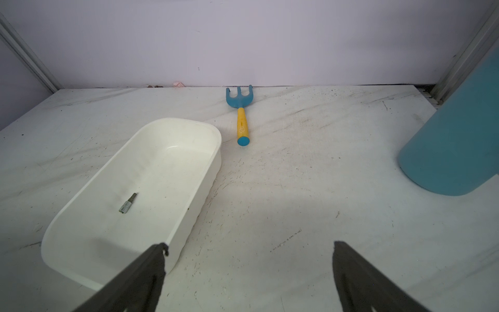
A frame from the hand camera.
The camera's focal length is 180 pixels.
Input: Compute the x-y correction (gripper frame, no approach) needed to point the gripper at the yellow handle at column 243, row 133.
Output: 0.4 inches left, then 1.6 inches down
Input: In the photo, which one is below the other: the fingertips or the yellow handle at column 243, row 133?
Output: the fingertips
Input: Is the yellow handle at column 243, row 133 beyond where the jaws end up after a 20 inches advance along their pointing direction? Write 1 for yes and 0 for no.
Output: 0
